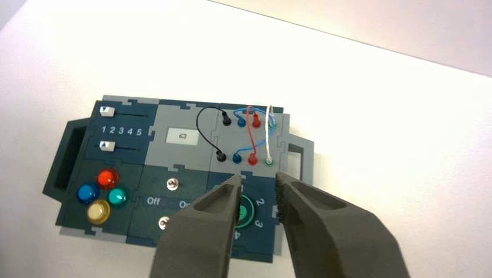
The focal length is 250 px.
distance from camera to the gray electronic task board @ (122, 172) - 365 mm
